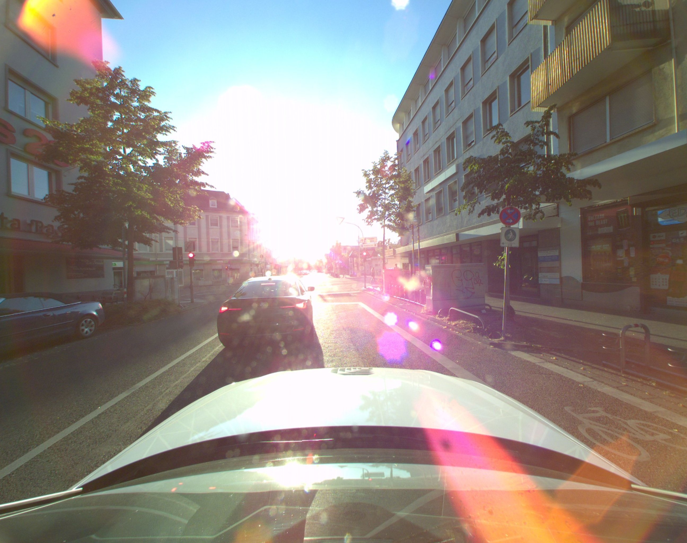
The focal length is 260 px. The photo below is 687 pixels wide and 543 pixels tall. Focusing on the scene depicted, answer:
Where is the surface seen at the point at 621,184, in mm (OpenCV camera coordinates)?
(7921, -2452, 7446)

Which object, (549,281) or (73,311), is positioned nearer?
(73,311)

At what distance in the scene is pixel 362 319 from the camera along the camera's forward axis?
8.04 metres

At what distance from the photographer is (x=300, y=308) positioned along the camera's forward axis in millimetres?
4875

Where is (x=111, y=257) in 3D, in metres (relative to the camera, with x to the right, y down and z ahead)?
(-10.54, -0.57, 11.44)

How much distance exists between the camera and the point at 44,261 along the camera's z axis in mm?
10458

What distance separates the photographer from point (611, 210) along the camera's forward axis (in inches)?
306

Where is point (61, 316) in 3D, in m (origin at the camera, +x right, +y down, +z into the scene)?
(-7.08, 1.13, 6.35)

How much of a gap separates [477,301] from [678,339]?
457 cm

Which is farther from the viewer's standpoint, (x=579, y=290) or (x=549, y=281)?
(x=549, y=281)

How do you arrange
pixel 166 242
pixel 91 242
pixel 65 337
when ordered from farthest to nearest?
pixel 166 242 → pixel 91 242 → pixel 65 337

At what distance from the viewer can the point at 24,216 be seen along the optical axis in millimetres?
9772

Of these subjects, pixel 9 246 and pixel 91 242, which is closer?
pixel 9 246

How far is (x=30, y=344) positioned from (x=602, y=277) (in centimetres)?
1524

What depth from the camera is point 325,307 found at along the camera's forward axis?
11139 mm

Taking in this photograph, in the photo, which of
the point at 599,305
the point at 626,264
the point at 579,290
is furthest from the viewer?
the point at 579,290

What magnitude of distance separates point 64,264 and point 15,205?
2.77 meters

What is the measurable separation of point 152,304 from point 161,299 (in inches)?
24.9

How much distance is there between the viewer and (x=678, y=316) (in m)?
6.38

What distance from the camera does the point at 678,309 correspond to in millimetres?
6407

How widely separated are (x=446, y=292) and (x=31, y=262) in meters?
15.8

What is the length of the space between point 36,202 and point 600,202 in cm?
2030

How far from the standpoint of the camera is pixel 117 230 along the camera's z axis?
1032 cm
